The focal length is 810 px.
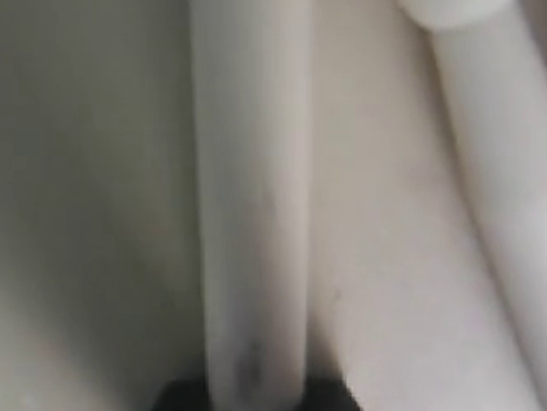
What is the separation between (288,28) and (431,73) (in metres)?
0.017

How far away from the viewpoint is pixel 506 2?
8.8 centimetres

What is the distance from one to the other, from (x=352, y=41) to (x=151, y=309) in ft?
0.142

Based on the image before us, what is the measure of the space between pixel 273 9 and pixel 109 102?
0.022 metres

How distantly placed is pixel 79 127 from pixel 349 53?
1.29 inches

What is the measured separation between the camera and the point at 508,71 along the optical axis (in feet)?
0.301

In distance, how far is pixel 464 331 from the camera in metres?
0.107

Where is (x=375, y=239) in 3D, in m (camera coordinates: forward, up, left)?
(0.102, -0.004, -0.013)

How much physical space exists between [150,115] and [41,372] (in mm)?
40

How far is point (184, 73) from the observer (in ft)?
0.308

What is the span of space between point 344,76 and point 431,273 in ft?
0.093

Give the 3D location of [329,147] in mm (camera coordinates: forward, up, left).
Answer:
(97, 7, -7)

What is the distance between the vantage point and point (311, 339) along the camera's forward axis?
0.109 m

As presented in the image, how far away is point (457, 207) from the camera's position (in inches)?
3.96

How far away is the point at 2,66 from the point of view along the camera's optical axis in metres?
0.093

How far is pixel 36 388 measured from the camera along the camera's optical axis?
111mm

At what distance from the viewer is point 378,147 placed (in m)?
0.097

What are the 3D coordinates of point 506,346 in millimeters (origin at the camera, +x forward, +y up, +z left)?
(108, -19, -31)
